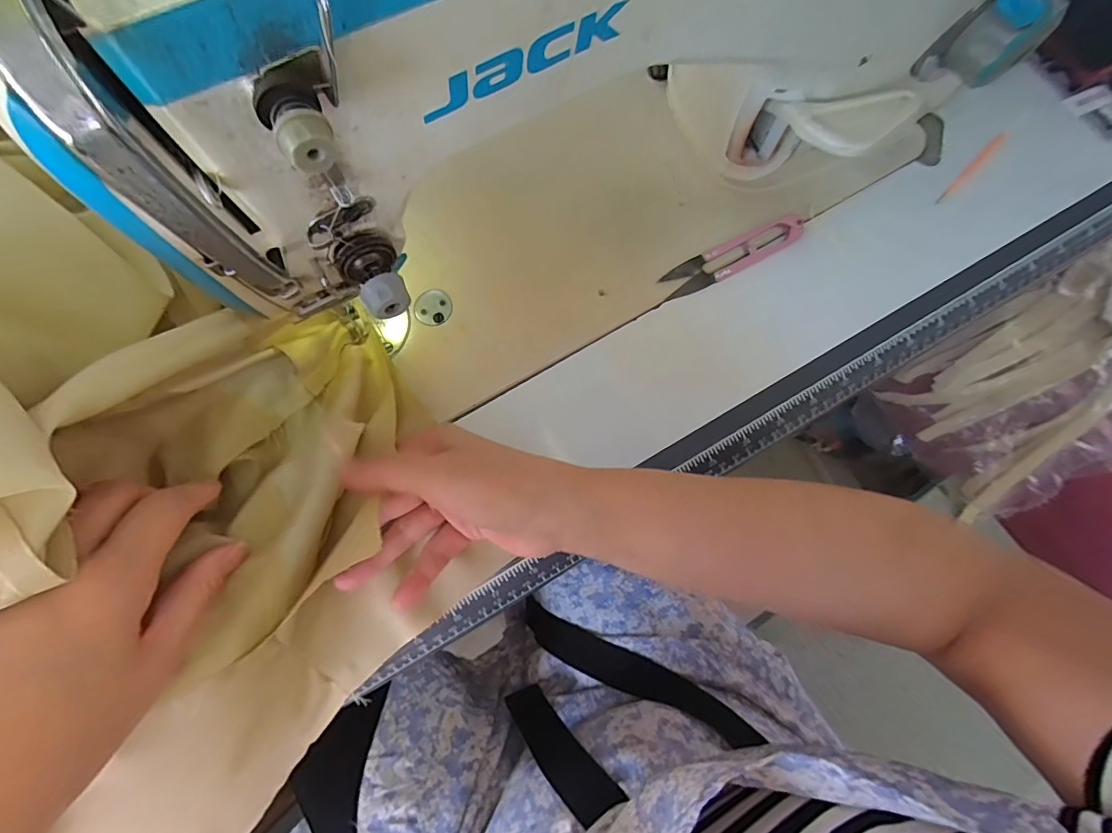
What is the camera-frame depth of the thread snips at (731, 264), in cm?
34.1
